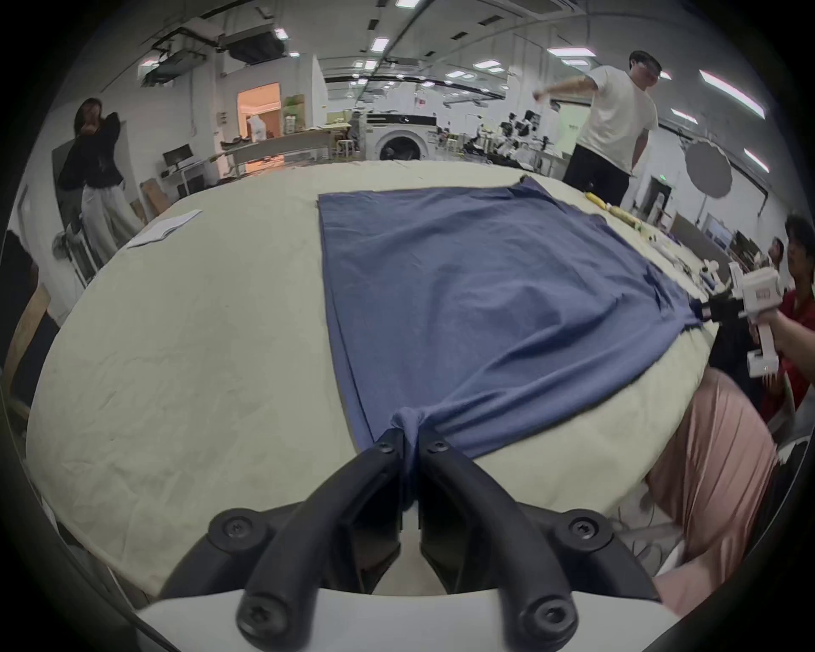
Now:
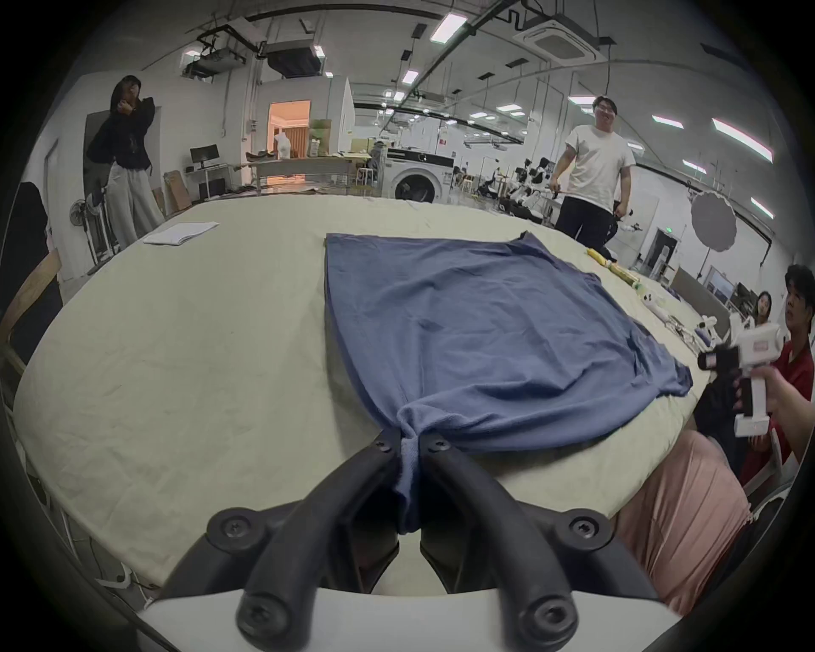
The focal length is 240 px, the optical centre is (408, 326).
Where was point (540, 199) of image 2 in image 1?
[529, 151]
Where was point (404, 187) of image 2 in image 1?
[388, 152]
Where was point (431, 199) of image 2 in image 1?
[418, 158]
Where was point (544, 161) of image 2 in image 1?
[529, 113]
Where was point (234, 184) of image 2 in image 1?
[212, 179]
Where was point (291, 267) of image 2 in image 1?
[284, 231]
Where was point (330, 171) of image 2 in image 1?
[309, 146]
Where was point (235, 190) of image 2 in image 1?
[215, 184]
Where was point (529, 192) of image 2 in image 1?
[516, 146]
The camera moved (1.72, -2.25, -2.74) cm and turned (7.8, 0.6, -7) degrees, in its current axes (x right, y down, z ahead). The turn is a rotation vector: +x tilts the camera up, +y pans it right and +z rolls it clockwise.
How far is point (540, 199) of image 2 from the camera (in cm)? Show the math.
In image 1: (529, 151)
Lens distortion: too large to triangulate
Depth ≈ 440.9 cm
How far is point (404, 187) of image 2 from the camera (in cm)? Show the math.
In image 1: (388, 152)
Lens distortion: too large to triangulate
Depth ≈ 184.6 cm
